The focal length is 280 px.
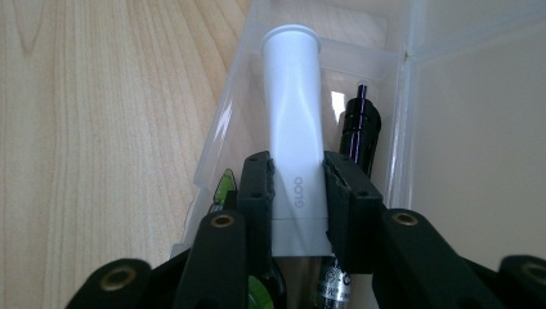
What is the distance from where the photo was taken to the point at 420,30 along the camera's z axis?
14.9cm

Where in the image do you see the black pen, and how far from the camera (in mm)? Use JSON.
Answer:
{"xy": [359, 129], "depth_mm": 119}

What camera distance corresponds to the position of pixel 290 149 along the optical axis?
88 mm

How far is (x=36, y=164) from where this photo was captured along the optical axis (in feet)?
0.393

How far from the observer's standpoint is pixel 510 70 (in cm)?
14.3

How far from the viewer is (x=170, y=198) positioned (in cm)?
11.8

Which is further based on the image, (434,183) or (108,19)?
(108,19)

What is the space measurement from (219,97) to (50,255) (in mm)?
94

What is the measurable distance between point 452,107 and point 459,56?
1.24 inches

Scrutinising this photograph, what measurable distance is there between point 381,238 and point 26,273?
0.427 ft

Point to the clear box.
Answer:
(213,148)

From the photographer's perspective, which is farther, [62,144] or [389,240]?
[62,144]

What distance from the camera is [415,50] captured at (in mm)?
145

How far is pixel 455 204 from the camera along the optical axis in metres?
0.121

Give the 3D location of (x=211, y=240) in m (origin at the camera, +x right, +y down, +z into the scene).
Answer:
(-0.013, 0.018, 0.060)

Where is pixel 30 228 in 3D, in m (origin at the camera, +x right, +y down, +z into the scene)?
(-0.098, 0.030, 0.112)

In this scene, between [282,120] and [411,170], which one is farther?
[411,170]

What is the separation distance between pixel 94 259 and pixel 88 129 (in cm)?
5.7

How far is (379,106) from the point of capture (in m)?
0.134

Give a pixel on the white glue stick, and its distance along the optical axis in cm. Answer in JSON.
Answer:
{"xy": [294, 121], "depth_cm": 9.0}
